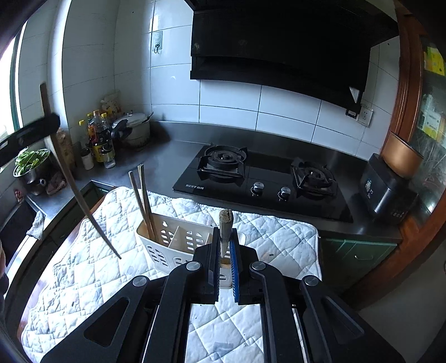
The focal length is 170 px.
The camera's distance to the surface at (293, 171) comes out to 77.9 centimeters.
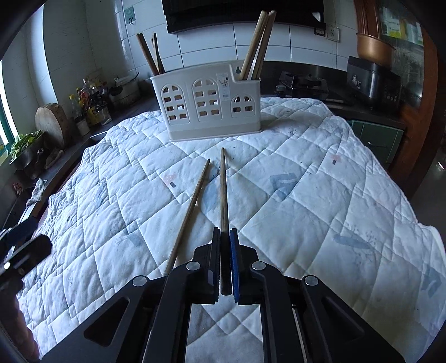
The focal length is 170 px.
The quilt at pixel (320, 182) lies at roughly 20.8 centimeters from the camera.
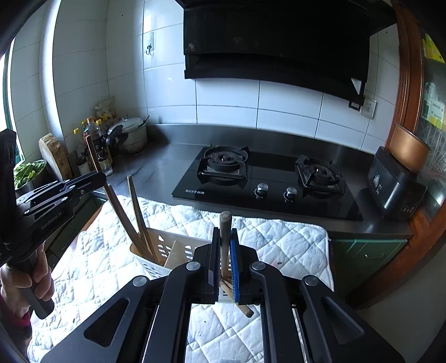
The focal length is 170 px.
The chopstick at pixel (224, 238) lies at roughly 11.3 centimeters from the camera.
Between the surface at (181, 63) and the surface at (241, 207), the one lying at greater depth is the surface at (181, 63).
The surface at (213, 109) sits 84.3 centimeters from the camera.
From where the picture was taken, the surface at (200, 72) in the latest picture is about 67.3 centimeters away.
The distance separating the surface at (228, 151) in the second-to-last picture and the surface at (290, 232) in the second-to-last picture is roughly 16.7 centimeters.
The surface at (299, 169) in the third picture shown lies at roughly 72.8 centimeters from the camera.
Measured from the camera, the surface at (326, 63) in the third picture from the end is 51.6 centimeters away.
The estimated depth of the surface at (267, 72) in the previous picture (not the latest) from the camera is 81.4 centimeters.
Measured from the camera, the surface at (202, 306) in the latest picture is 29.4 centimeters away.
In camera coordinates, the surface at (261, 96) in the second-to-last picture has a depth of 57.4 centimeters.
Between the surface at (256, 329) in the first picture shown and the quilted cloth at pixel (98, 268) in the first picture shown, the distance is 40.7 centimeters.
